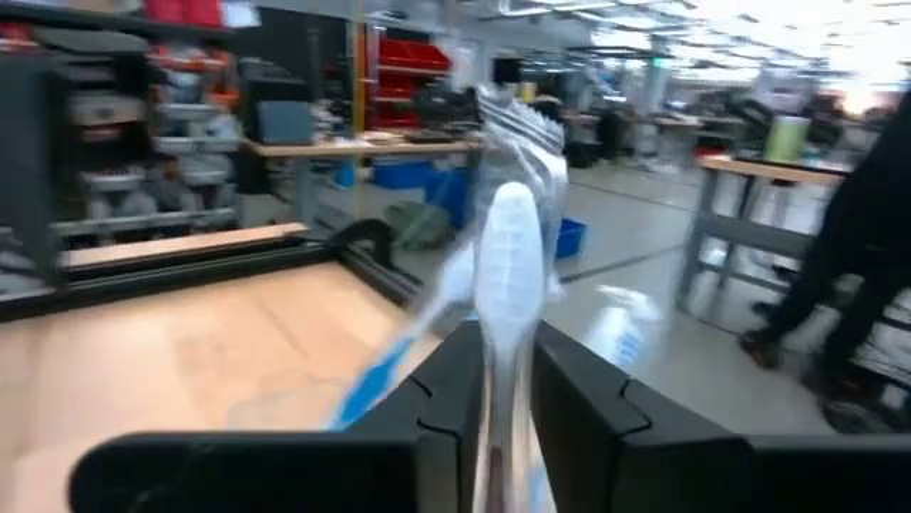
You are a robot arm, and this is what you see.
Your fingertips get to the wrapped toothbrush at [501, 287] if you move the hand 1 mm left, 16 mm up and 6 mm back.
